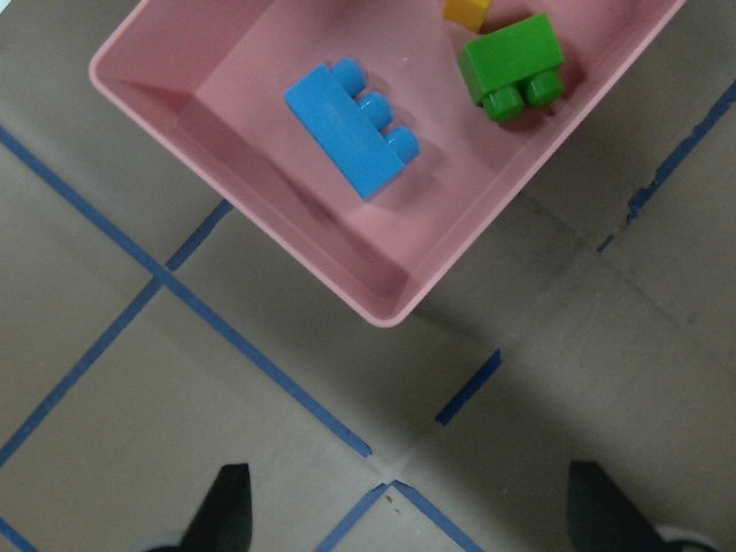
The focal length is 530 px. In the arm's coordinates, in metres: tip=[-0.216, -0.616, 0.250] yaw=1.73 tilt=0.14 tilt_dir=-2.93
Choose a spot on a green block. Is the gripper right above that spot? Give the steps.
Green block: at (510, 66)
Spot straight below the gripper: (392, 361)
Gap right in the picture ≈ 0.086 m
Gap up in the picture ≈ 0.211 m
Picture right, in the arm's axes = (cos(yaw), sin(yaw)) = (cos(1.73), sin(1.73)) = (-0.159, 0.987)
Picture up, in the arm's axes = (-sin(yaw), cos(yaw)) = (-0.987, -0.159)
Move = gap right * picture right + gap up * picture up = 0.086 * (-0.159, 0.987) + 0.211 * (-0.987, -0.159) = (-0.222, 0.051) m
Goal = tip + move = (-0.216, -0.616) + (-0.222, 0.051) = (-0.438, -0.565) m
Length of the move = sqrt((-0.222)^2 + 0.051^2) = 0.228 m
Lined up (within 0.02 m)? 0.228 >= 0.02, so no
